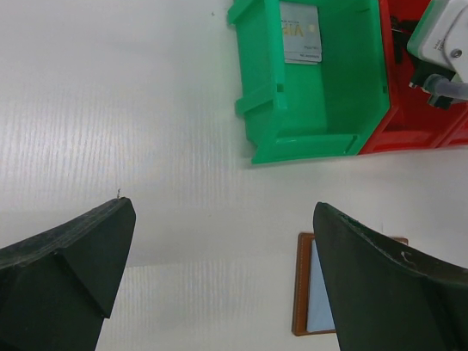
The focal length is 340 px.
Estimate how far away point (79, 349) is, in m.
0.099
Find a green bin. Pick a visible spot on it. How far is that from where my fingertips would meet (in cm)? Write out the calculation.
Where the fingertips would meet: at (222, 205), depth ~ 15.0 cm
Green bin: at (317, 110), depth ~ 36.5 cm
Ahead = object depth - fingertip depth = 36.5 - 15.0 = 21.5 cm
Right of the fingertips ~ 9.7 cm
Down from the fingertips ~ -8.0 cm
Total distance = sqrt(ahead**2 + right**2 + down**2) = sqrt(21.5**2 + 9.7**2 + (-8.0)**2) = 24.9 cm
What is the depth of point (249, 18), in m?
0.296
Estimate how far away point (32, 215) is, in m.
0.256
